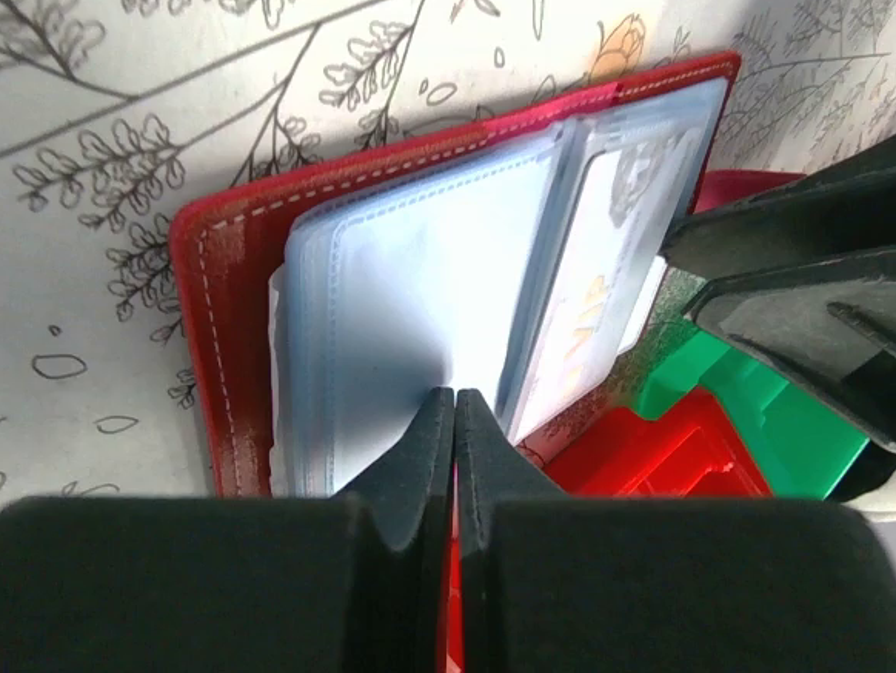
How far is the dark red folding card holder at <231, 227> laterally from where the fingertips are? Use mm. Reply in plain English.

For the fingers to line up with the dark red folding card holder at <231, 227>, the hand should shift 31 mm left.

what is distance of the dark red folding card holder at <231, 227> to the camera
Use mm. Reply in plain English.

The dark red folding card holder at <231, 227> has a depth from the camera of 92 mm.

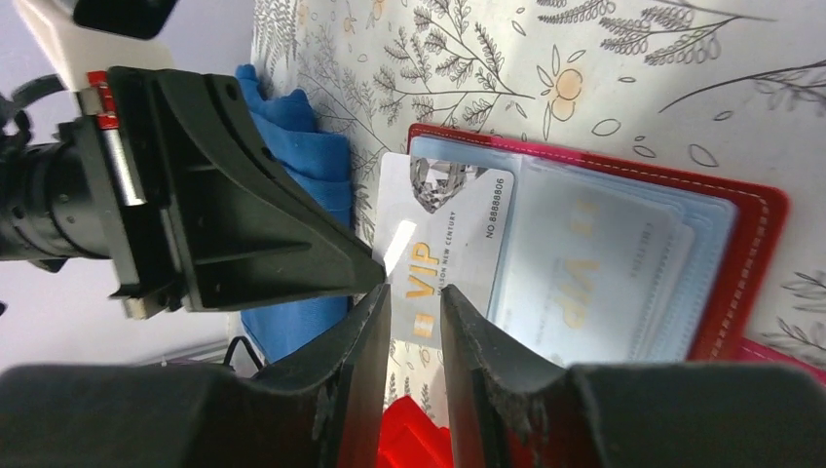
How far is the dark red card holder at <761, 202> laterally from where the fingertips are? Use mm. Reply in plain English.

For the fingers to line up with the dark red card holder at <761, 202>, the hand should shift 88 mm right.

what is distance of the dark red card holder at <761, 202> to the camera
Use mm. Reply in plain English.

The dark red card holder at <761, 202> has a depth from the camera of 106 mm.

